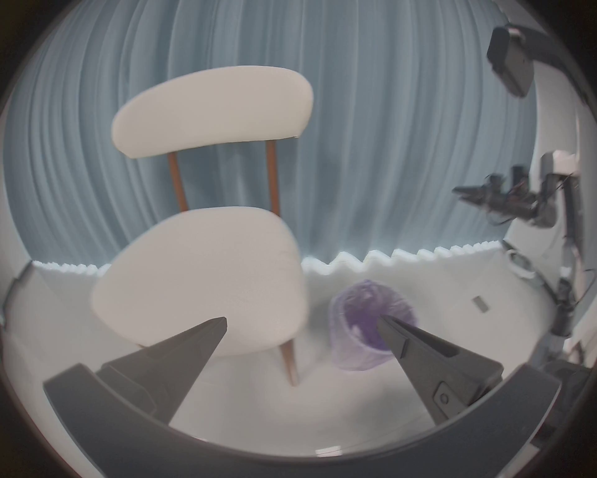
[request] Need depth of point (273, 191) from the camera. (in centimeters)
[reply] 46.4 cm.
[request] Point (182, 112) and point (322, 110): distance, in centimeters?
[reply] 45.3 cm.
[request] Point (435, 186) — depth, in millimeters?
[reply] 683 mm.
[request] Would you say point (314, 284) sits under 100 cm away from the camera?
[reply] Yes.
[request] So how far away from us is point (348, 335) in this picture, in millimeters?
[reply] 392 mm.
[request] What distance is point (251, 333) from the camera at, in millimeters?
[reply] 223 mm.
